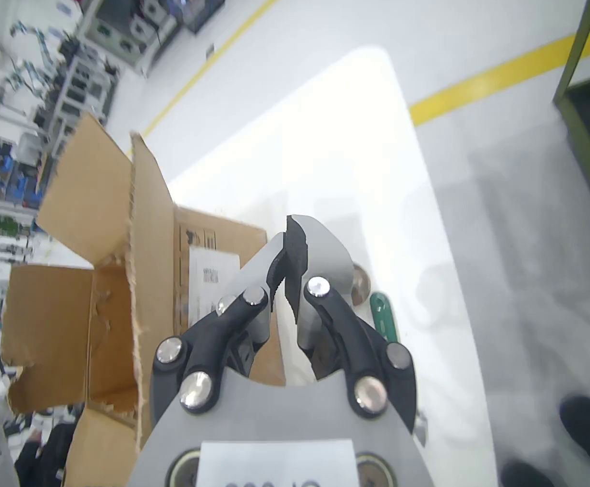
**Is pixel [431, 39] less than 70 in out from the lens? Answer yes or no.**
Yes.

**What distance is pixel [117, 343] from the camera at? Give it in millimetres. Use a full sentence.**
The range from the camera to pixel [117, 343] is 409 mm.

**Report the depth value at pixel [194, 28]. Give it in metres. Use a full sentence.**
The range from the camera to pixel [194, 28] is 2.066 m.

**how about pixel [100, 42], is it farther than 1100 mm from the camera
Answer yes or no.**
Yes.

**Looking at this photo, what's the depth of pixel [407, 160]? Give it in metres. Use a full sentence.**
Pixel [407, 160] is at a depth of 0.265 m.

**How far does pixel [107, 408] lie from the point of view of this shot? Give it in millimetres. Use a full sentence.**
Pixel [107, 408] lies at roughly 303 mm from the camera.

